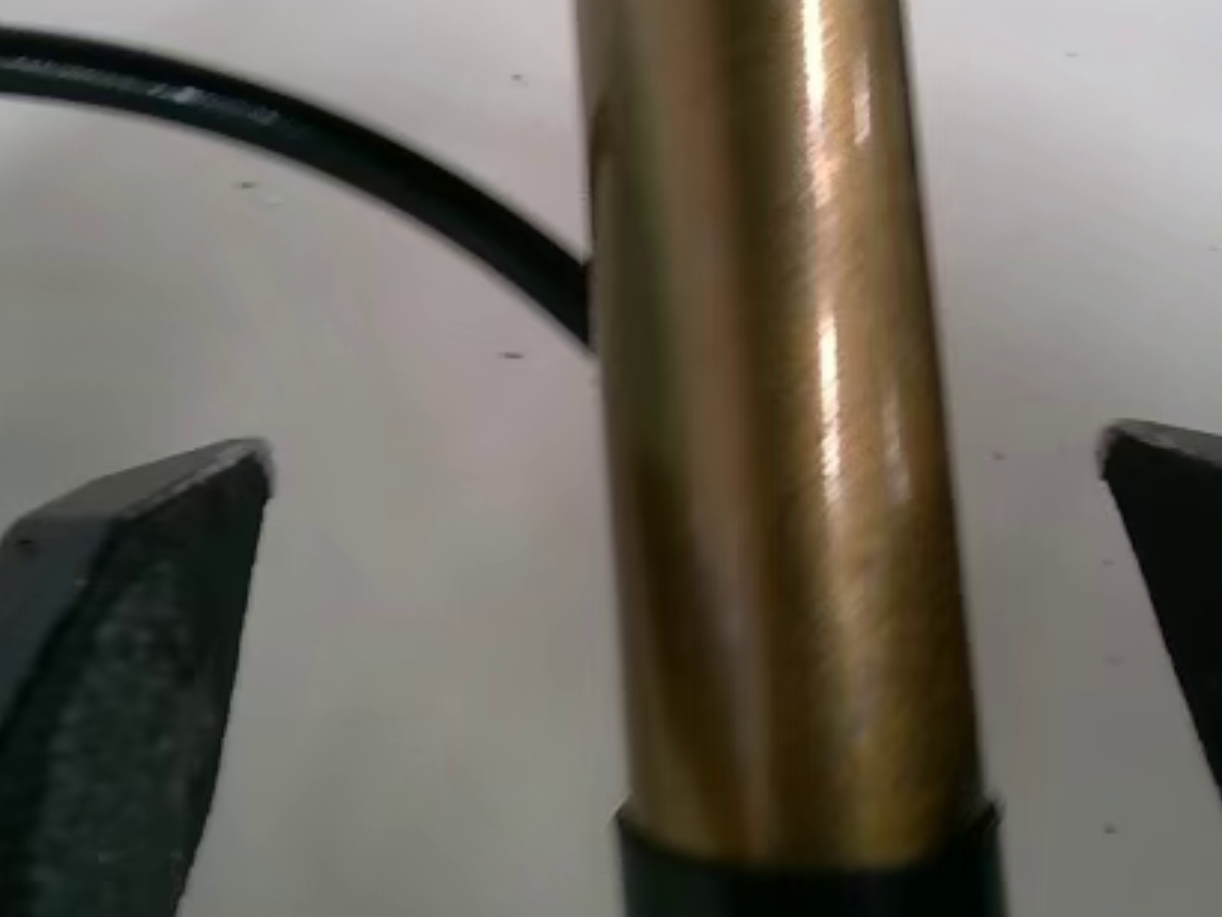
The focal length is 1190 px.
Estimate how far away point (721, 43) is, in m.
0.077
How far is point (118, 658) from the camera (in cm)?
6.8
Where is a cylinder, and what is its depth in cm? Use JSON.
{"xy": [799, 700], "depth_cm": 7.0}
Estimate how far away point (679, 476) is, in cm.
7.5
